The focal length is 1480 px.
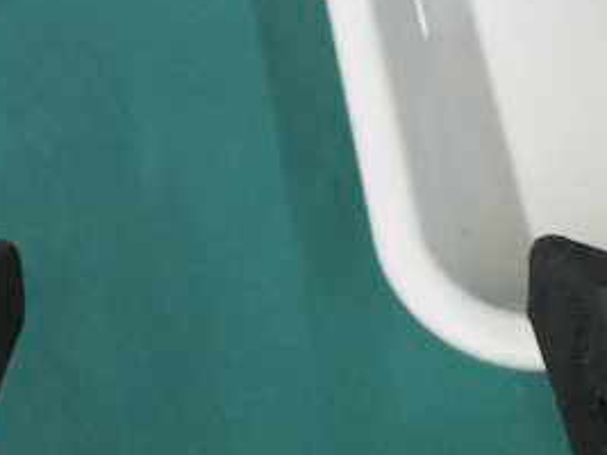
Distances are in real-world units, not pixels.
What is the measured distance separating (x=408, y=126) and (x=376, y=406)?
0.06m

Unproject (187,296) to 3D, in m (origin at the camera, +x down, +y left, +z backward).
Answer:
(0.015, 0.026, -0.327)

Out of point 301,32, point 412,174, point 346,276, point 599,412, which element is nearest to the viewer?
point 599,412

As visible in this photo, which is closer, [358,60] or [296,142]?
[358,60]

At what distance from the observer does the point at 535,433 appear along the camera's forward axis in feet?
1.04

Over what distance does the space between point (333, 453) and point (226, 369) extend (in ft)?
0.10

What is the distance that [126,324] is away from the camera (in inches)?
12.75

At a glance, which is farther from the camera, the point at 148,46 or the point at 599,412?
the point at 148,46

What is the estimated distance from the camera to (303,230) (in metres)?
0.34

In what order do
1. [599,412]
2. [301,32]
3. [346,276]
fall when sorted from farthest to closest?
[301,32] → [346,276] → [599,412]

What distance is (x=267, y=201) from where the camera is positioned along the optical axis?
0.34 meters

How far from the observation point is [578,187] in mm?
344

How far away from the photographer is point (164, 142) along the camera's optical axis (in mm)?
344

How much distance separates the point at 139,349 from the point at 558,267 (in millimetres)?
191

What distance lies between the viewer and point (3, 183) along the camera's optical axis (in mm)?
338

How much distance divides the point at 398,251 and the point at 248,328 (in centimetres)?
4.7

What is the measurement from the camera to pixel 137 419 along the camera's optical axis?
31.4cm

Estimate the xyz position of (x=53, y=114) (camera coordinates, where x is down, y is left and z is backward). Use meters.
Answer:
(-0.026, 0.059, -0.346)

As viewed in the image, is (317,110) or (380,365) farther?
(317,110)

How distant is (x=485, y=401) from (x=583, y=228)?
0.05m

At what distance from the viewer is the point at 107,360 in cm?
32.0

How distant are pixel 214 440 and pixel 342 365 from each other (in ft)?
0.11

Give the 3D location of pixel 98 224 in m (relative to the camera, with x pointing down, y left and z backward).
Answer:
(-0.001, 0.046, -0.334)
